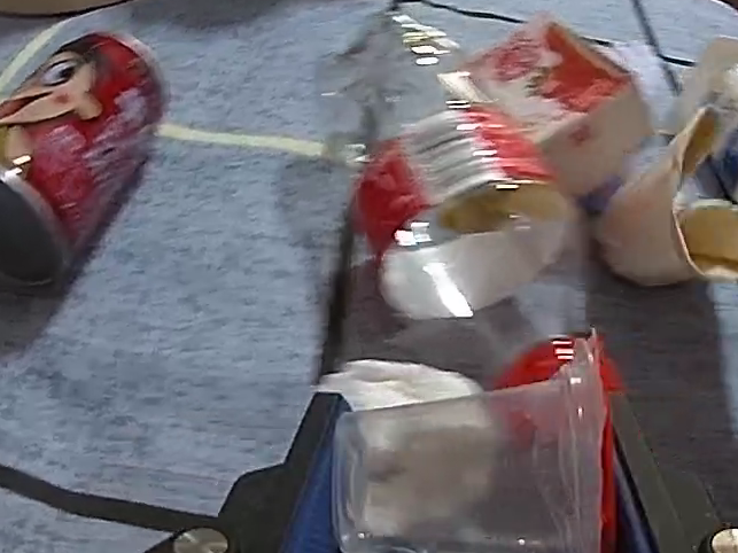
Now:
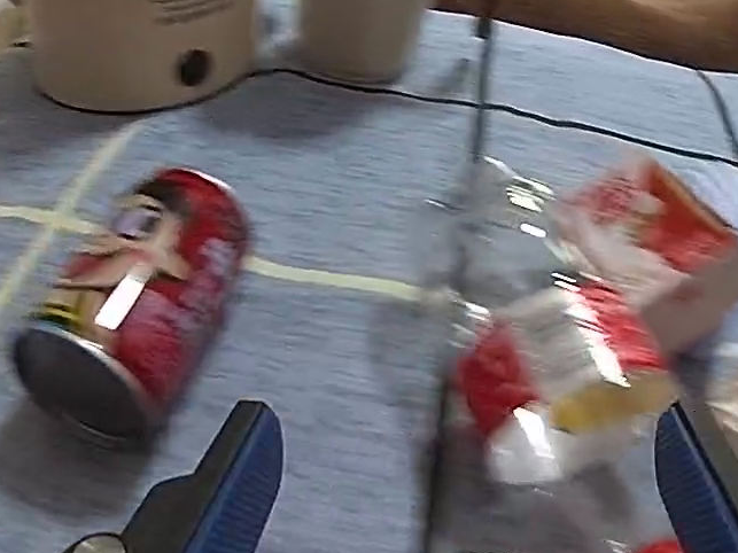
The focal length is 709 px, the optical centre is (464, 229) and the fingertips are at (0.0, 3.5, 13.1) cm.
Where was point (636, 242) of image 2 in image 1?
[536, 93]
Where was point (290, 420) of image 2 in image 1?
[199, 260]
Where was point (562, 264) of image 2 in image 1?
[458, 96]
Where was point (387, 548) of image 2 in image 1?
[288, 373]
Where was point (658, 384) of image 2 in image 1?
[549, 195]
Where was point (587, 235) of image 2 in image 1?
[488, 89]
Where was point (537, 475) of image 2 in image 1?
[435, 298]
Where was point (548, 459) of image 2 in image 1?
[439, 270]
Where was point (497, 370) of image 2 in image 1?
[388, 183]
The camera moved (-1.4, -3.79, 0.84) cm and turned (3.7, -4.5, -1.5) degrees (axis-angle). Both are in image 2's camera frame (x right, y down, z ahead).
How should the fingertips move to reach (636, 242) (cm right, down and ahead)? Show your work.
In image 1: (536, 93)
Lens distortion: small
Without the rotation = (536, 93) rotated by (-3.7, 4.5, 1.5) degrees = (595, 141)
Disparity in y = 141 − 242 = -101 px
Pixels from centre = 141 − 229 = -88 px
Depth = (focal length × move down − pixels from centre × move ahead) ÷ disparity = (709 × (-3.79) − (-88) × 0.84) ÷ (-101) = (-2687.11 − (-73.92)) ÷ (-101) = -2613.19 ÷ (-101) = 25.9 cm
Right of the camera = (x − centre x) × depth ÷ focal length = (636 − 464) × 25.9 ÷ 709 = 6.3 cm
Down from the camera = (y − centre y) × depth ÷ focal length = (242 − 229) × 25.9 ÷ 709 = 0.5 cm
Offset = (right, down, depth) − fingertips = (6.3, 0.5, 25.9) − (0.0, 3.5, 13.1) = (6.3, -3.0, 12.8) cm
Would closing now pinch that exact spot? no
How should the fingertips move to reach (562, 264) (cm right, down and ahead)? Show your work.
In image 1: (458, 96)
Lens distortion: small
Without the rotation = (458, 96) rotated by (-3.7, 4.5, 1.5) degrees = (516, 143)
Disparity in y = 143 − 264 = -121 px
Pixels from centre = 143 − 229 = -86 px
Depth = (focal length × move down − pixels from centre × move ahead) ÷ disparity = (709 × (-3.79) − (-86) × 0.84) ÷ (-121) = (-2687.11 − (-72.24)) ÷ (-121) = -2614.87 ÷ (-121) = 21.6 cm
Right of the camera = (x − centre x) × depth ÷ focal length = (562 − 464) × 21.6 ÷ 709 = 3.0 cm
Down from the camera = (y − centre y) × depth ÷ focal length = (264 − 229) × 21.6 ÷ 709 = 1.1 cm
Offset = (right, down, depth) − fingertips = (3.0, 1.1, 21.6) − (0.0, 3.5, 13.1) = (3.0, -2.4, 8.5) cm
Would closing now pinch that exact spot? no
